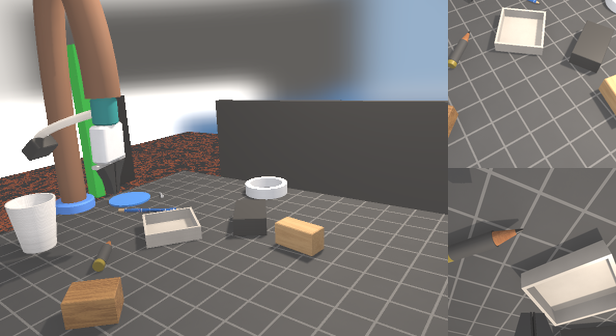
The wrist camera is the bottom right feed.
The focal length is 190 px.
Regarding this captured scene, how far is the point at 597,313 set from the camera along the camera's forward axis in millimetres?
260

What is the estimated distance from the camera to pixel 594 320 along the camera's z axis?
31.6cm

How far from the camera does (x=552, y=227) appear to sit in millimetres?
200

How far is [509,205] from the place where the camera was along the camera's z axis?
0.590 feet

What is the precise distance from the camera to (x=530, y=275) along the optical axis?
228 mm

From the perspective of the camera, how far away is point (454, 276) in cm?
23.7

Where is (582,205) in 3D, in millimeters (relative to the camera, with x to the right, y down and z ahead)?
(49, -45, 186)

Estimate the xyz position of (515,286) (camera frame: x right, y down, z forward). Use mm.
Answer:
(-23, 48, 255)

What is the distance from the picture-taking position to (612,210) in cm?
19.2

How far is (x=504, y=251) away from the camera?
8.50 inches

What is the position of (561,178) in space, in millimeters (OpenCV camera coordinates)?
(26, -65, 168)

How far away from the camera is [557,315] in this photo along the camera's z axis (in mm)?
283
